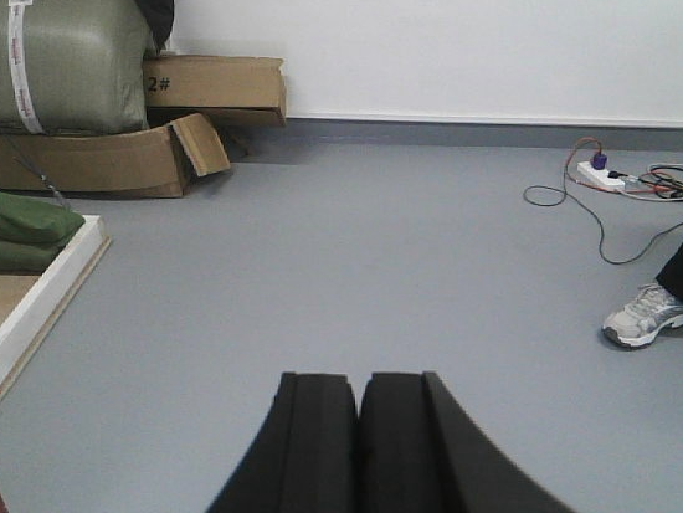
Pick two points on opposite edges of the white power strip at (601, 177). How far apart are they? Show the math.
Real size ≈ 19.3 cm
Opposite edges: (577, 167), (623, 187)
Apparent size = √((623 − 577)² + (187 − 167)²) = 50 px
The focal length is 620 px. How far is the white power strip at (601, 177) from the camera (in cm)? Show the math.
Depth = focal length × real size / apparent size = 620 × 19.3 / 50 = 239.3 cm
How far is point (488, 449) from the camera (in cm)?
10.3
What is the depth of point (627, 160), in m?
2.550
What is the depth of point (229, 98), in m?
2.246
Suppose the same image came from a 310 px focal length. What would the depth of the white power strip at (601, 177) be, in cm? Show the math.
Depth = focal length × real size / apparent size = 310 × 19.3 / 50 = 119.7 cm
